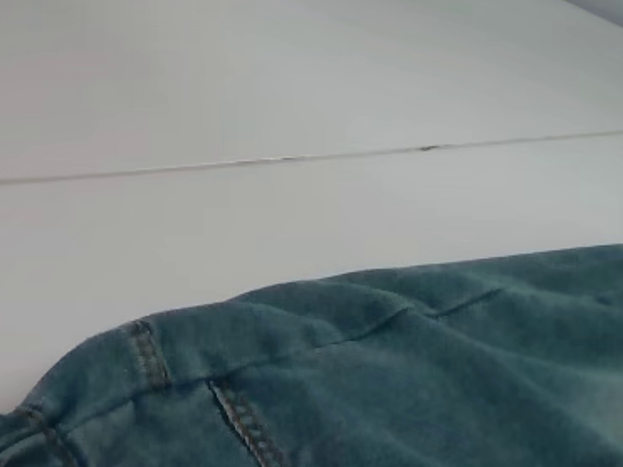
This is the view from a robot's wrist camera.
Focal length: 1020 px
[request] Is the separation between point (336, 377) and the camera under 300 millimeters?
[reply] no
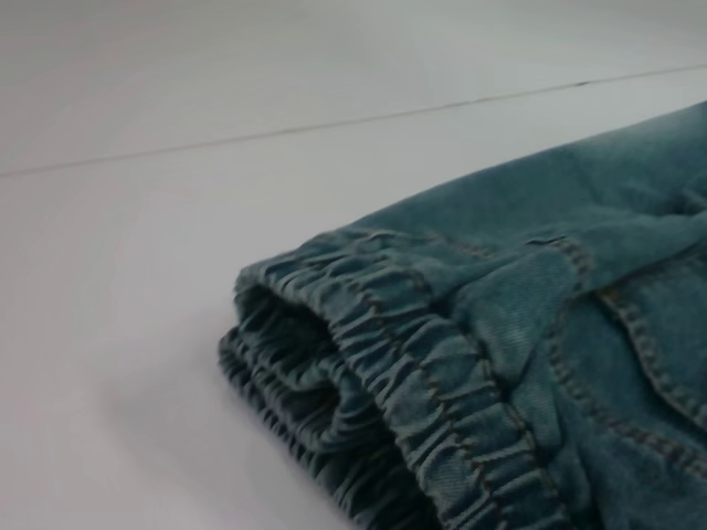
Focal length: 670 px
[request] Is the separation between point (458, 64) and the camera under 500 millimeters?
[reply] no
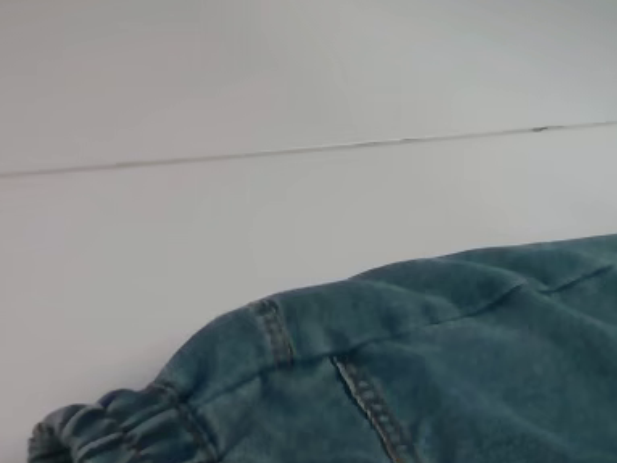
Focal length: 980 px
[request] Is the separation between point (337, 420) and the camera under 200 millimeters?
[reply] no
